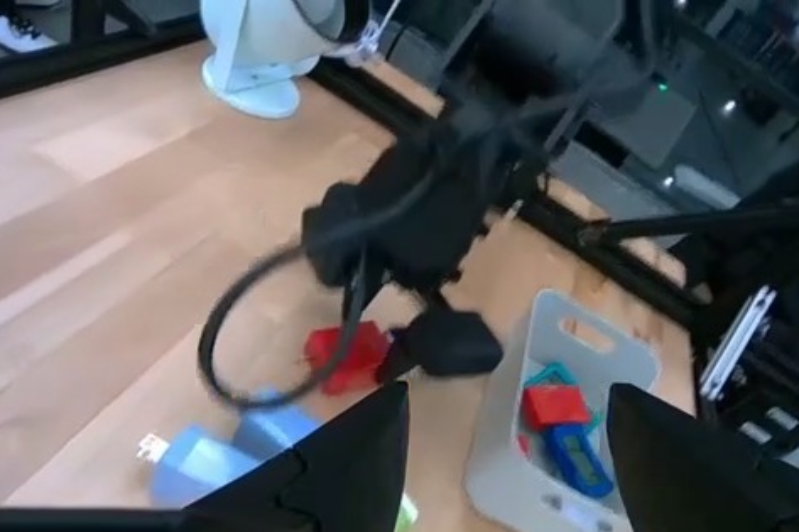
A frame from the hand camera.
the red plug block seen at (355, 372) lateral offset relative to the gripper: Left: 87 mm
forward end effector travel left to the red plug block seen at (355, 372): 274 mm
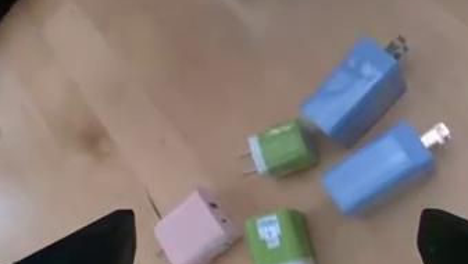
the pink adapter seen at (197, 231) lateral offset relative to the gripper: Left: 39 mm
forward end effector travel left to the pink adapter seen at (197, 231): 164 mm
